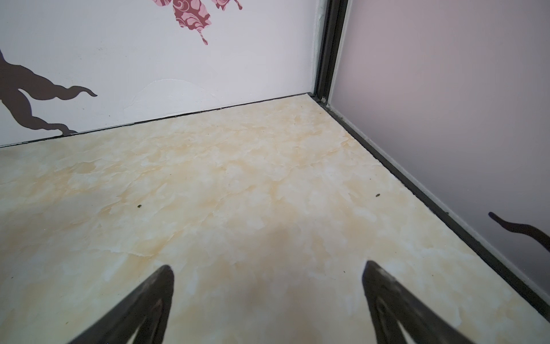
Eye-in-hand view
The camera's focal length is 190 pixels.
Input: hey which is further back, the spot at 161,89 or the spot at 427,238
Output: The spot at 161,89.
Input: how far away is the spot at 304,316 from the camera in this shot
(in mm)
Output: 162 millimeters.
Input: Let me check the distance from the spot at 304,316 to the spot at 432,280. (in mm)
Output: 126 millimeters.
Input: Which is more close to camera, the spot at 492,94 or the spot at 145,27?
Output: The spot at 492,94.
